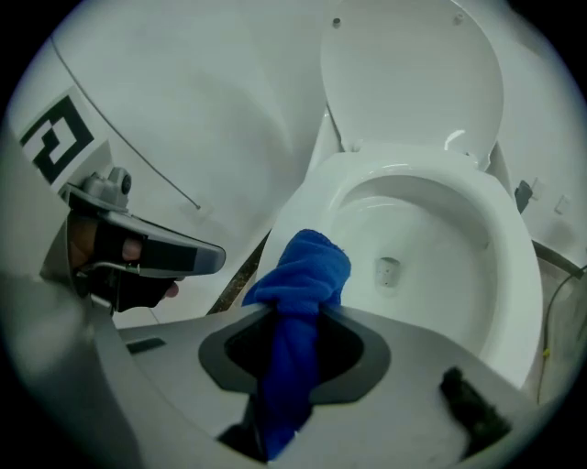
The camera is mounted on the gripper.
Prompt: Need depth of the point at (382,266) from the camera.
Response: 348 millimeters, roughly.

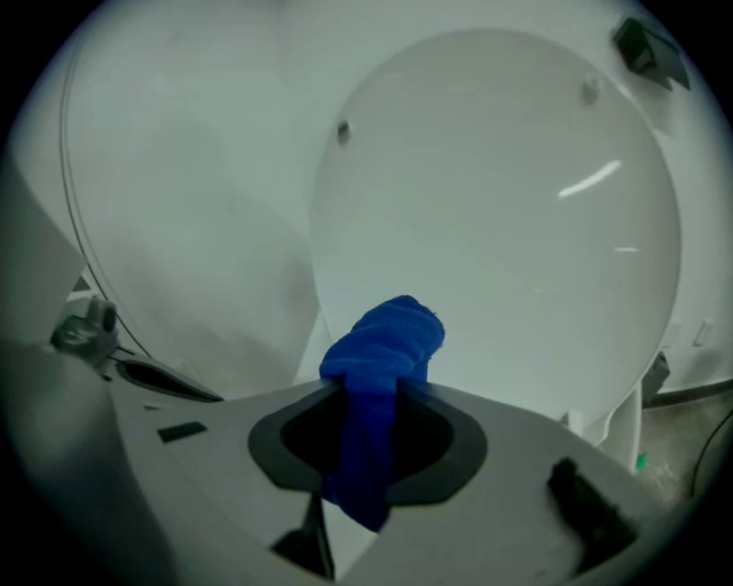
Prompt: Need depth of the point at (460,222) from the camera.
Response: 132 millimeters, roughly.

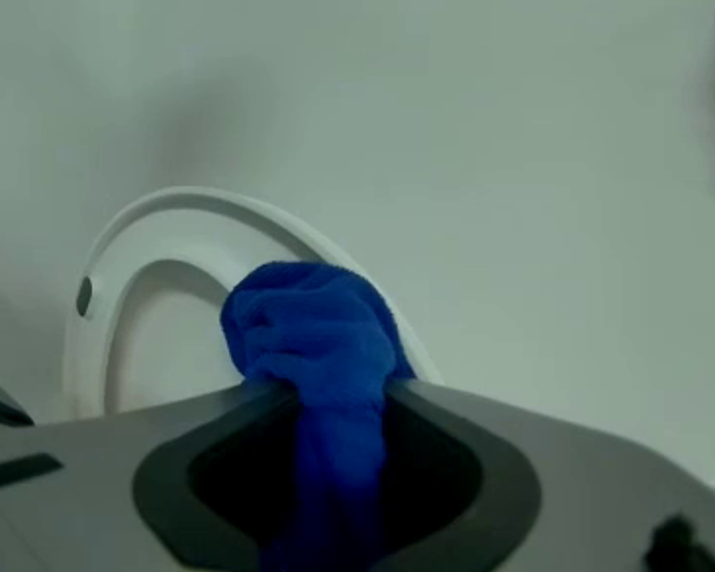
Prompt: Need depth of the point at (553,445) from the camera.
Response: 56 millimeters, roughly.

